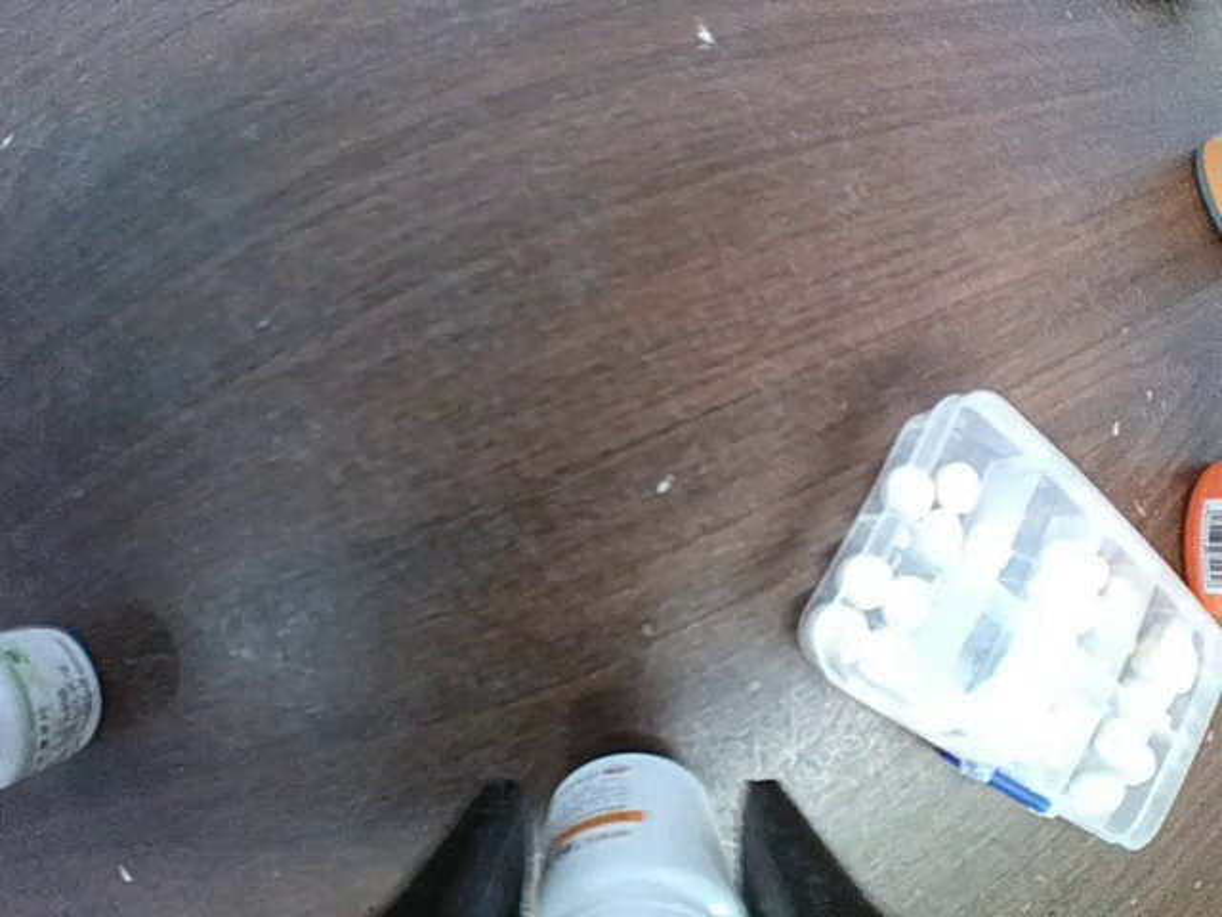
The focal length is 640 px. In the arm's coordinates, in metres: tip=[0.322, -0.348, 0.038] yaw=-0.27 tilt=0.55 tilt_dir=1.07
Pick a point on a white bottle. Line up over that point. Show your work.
White bottle: at (634, 845)
Where the gripper would land: (634, 810)
Error right in the picture ≈ 0.000 m
Error up in the picture ≈ -0.002 m
Picture right, in the arm's axes = (cos(yaw), sin(yaw)) = (cos(-0.27), sin(-0.27)) = (0.964, -0.267)
Picture up, in the arm's axes = (-sin(yaw), cos(yaw)) = (0.267, 0.964)
Move = error right × picture right + error up × picture up = 0.000 × (0.964, -0.267) + (-0.002) × (0.267, 0.964) = (-0.001, -0.002) m
Goal = tip + move = (0.322, -0.348) + (-0.001, -0.002) = (0.321, -0.350) m
Length of the move = √((-0.001)² + (-0.002)²) = 0.002 m
Lined up before the move (within 0.02 m)? 0.002 < 0.02, so yes
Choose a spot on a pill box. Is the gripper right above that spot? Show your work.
Pill box: at (1054, 658)
Where the gripper would land: (634, 810)
Error right in the picture ≈ 0.107 m
Error up in the picture ≈ 0.014 m
Picture right, in the arm's axes = (cos(yaw), sin(yaw)) = (cos(-0.27), sin(-0.27)) = (0.964, -0.267)
Picture up, in the arm's axes = (-sin(yaw), cos(yaw)) = (0.267, 0.964)
Move = error right × picture right + error up × picture up = 0.107 × (0.964, -0.267) + 0.014 × (0.267, 0.964) = (0.107, -0.015) m
Goal = tip + move = (0.322, -0.348) + (0.107, -0.015) = (0.429, -0.363) m
Length of the move = √(0.107² + (-0.015)²) = 0.108 m
Lined up (within 0.02 m)? 0.108 ≥ 0.02, so no
